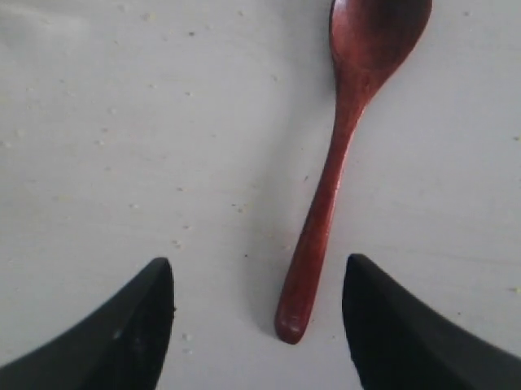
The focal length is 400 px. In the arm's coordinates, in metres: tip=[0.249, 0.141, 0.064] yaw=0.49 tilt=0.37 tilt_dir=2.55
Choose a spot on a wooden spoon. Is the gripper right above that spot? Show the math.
Wooden spoon: pixel (373, 32)
Going straight down, the gripper lands at: (281, 241)
Gap right in the picture ≈ 0.038 m
Gap up in the picture ≈ 0.094 m
Picture right, in the arm's axes = (cos(yaw), sin(yaw)) = (cos(0.49), sin(0.49)) = (0.882, 0.471)
Picture up, in the arm's axes = (-sin(yaw), cos(yaw)) = (-0.471, 0.882)
Move = gap right × picture right + gap up × picture up = 0.038 × (0.882, 0.471) + 0.094 × (-0.471, 0.882) = (-0.011, 0.101) m
Target = tip + move = (0.249, 0.141) + (-0.011, 0.101) = (0.238, 0.242) m
Length of the move = √((-0.011)² + 0.101²) = 0.102 m
Lined up (within 0.02 m)? 0.102 ≥ 0.02, so no
